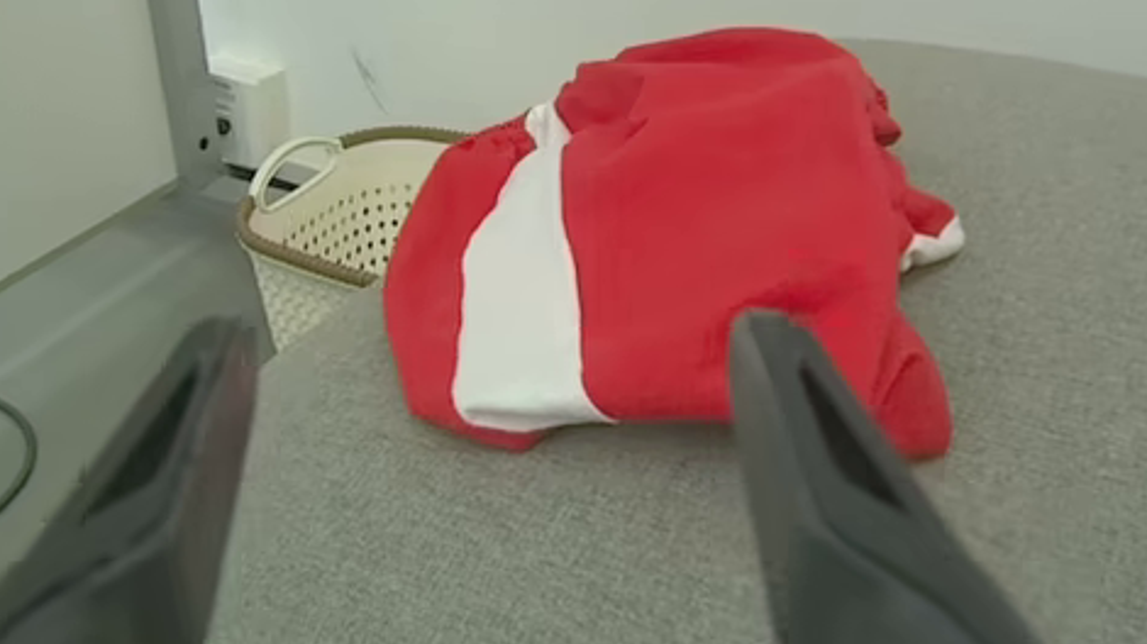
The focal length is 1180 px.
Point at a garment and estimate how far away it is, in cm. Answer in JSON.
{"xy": [686, 198], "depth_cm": 33.2}
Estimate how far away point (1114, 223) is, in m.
0.374
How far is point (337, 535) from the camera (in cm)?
30.4
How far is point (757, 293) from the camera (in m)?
0.287
